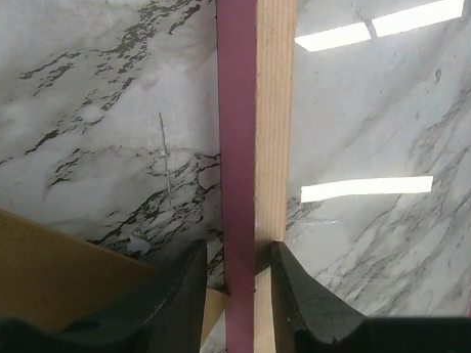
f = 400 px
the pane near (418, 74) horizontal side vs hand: Right
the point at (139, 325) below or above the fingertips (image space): Below
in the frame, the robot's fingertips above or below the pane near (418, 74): Below
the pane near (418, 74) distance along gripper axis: 10 centimeters
